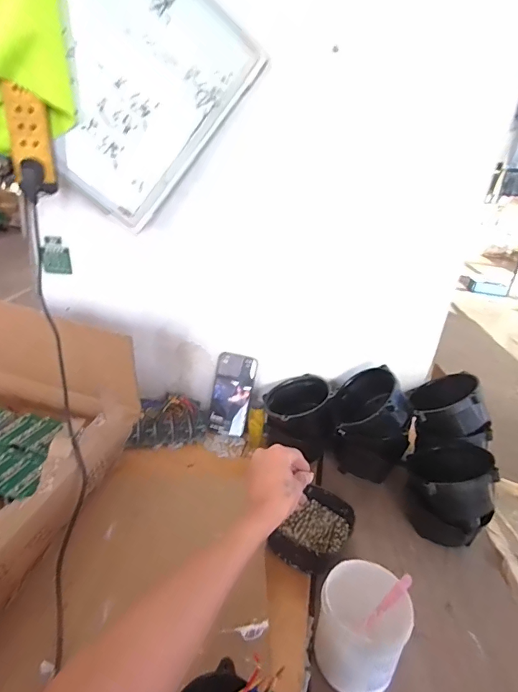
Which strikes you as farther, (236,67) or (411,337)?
(411,337)

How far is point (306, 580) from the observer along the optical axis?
576mm

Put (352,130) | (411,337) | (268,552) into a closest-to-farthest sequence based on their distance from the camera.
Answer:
(268,552) → (352,130) → (411,337)

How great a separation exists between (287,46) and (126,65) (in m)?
0.24

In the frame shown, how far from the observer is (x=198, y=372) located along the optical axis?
2.940ft

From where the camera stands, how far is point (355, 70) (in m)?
0.64

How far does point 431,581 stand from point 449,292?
472 mm

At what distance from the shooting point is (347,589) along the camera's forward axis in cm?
51.8

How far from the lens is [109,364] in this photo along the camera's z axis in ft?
2.24

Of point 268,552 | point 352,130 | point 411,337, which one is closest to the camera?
point 268,552

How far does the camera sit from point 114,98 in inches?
25.42

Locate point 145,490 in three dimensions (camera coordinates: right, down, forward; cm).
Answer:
(-18.3, 23.3, 67.1)

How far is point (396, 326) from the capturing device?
2.592ft

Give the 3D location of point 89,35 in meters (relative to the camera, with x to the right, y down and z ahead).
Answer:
(-0.250, -0.457, 0.614)

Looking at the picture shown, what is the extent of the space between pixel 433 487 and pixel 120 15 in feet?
2.71

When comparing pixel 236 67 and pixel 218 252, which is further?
pixel 218 252

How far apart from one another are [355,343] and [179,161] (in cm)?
45.9

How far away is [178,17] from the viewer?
61.8 cm

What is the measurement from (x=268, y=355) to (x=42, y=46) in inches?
24.29

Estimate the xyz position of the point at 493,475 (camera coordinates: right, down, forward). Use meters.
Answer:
(0.334, 0.184, 0.593)

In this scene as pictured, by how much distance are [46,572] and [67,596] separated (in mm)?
41

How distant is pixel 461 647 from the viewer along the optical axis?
523 millimetres
